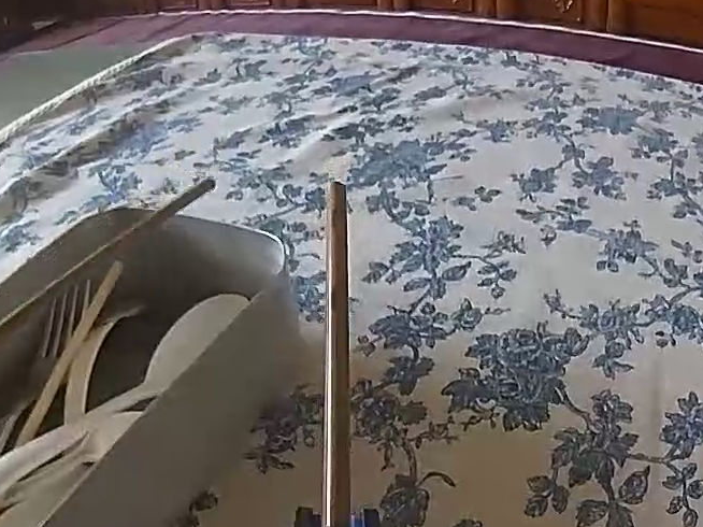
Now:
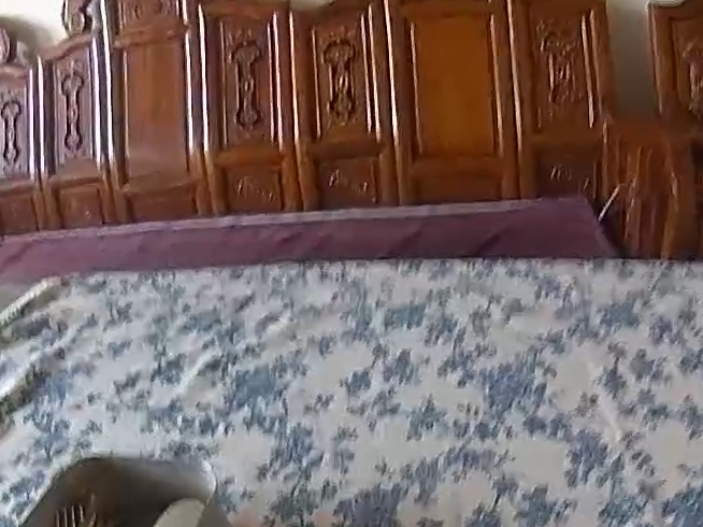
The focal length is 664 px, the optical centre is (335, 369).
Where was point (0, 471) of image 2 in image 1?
[37, 231]
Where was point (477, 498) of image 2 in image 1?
[689, 382]
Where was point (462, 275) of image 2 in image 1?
[684, 95]
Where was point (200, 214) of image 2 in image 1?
[380, 6]
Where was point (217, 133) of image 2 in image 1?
out of view
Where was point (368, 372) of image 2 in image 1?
[552, 172]
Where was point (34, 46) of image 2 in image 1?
out of view
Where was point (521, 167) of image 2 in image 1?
out of view
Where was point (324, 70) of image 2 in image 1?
out of view
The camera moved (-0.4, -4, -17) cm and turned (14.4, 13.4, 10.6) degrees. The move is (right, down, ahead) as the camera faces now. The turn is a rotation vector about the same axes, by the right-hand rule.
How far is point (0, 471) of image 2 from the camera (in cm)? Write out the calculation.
Same point in image 1: (37, 231)
Lens distortion: too large to triangulate
Depth ≈ 53.4 cm
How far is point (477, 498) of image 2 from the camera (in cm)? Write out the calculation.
Same point in image 1: (689, 382)
Lens distortion: too large to triangulate
Depth ≈ 45.4 cm
